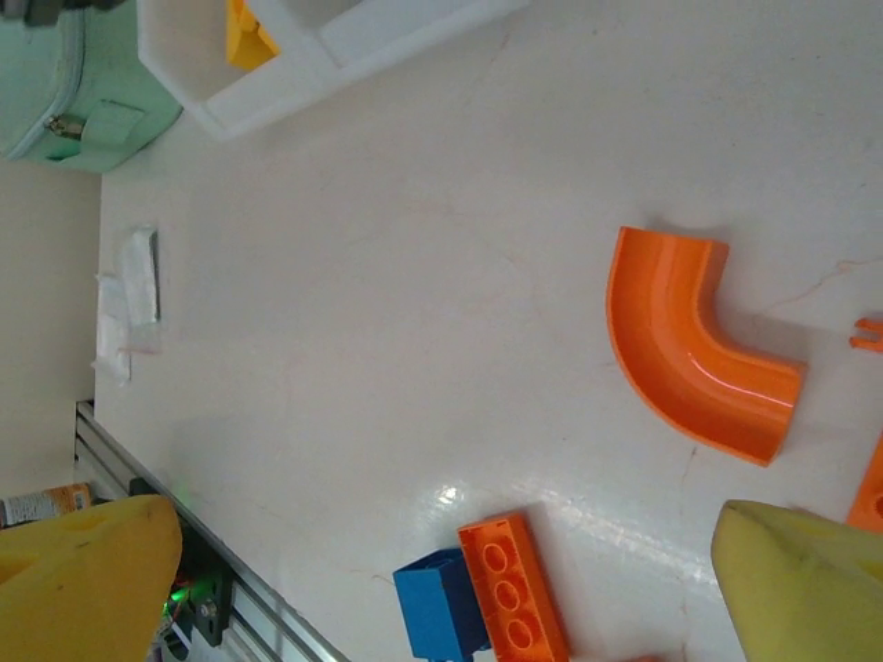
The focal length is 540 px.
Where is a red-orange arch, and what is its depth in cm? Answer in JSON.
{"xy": [698, 352], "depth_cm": 17.7}
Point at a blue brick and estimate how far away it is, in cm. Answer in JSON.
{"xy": [439, 606], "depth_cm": 23.4}
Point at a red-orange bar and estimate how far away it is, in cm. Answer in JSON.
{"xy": [513, 588], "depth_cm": 22.9}
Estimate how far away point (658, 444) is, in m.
0.199
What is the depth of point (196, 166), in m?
0.450
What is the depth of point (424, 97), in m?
0.274
